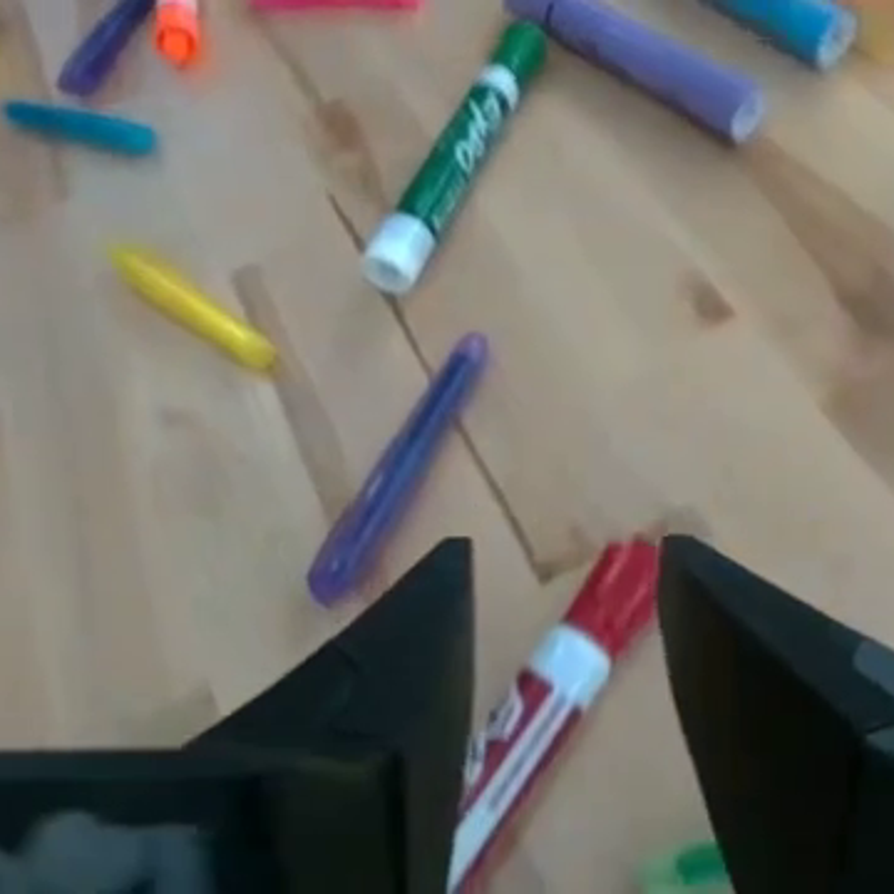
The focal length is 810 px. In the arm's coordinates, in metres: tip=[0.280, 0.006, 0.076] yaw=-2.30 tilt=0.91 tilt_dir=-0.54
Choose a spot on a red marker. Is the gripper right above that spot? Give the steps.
Red marker: pixel (555, 684)
Spot straight below the gripper: (642, 712)
Gap right in the image ≈ -0.018 m
Gap up in the image ≈ 0.005 m
Image right, in the arm's axes = (cos(yaw), sin(yaw)) = (cos(-2.30), sin(-2.30)) = (-0.666, -0.746)
Image up, in the arm's axes = (-sin(yaw), cos(yaw)) = (0.746, -0.666)
Move = gap right × image right + gap up × image up = -0.018 × (-0.666, -0.746) + 0.005 × (0.746, -0.666) = (0.016, 0.010) m
New position = tip + move = (0.280, 0.006) + (0.016, 0.010) = (0.296, 0.016) m
Length of the move = √(0.016² + 0.010²) = 0.019 m
Lined up (within 0.02 m)? 0.019 < 0.02, so yes
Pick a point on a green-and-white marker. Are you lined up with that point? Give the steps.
Green-and-white marker: pixel (453, 152)
Spot straight below the gripper: (642, 712)
Gap right in the image ≈ -0.045 m
Gap up in the image ≈ 0.177 m
Image right, in the arm's axes = (cos(yaw), sin(yaw)) = (cos(-2.30), sin(-2.30)) = (-0.666, -0.746)
Image up, in the arm's axes = (-sin(yaw), cos(yaw)) = (0.746, -0.666)
Move = gap right × image right + gap up × image up = -0.045 × (-0.666, -0.746) + 0.177 × (0.746, -0.666) = (0.162, -0.084) m
New position = tip + move = (0.280, 0.006) + (0.162, -0.084) = (0.442, -0.078) m
Length of the move = √(0.162² + (-0.084)²) = 0.182 m
Lined up (within 0.02 m)? 0.182 ≥ 0.02, so no
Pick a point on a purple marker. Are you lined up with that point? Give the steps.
Purple marker: pixel (396, 463)
Spot straight below the gripper: (642, 712)
Gap right in the image ≈ -0.061 m
Gap up in the image ≈ 0.068 m
Image right, in the arm's axes = (cos(yaw), sin(yaw)) = (cos(-2.30), sin(-2.30)) = (-0.666, -0.746)
Image up, in the arm's axes = (-sin(yaw), cos(yaw)) = (0.746, -0.666)
Move = gap right × image right + gap up × image up = -0.061 × (-0.666, -0.746) + 0.068 × (0.746, -0.666) = (0.091, 0.000) m
New position = tip + move = (0.280, 0.006) + (0.091, 0.000) = (0.371, 0.006) m
Length of the move = √(0.091² + 0.000²) = 0.091 m
Lined up (within 0.02 m)? 0.091 ≥ 0.02, so no
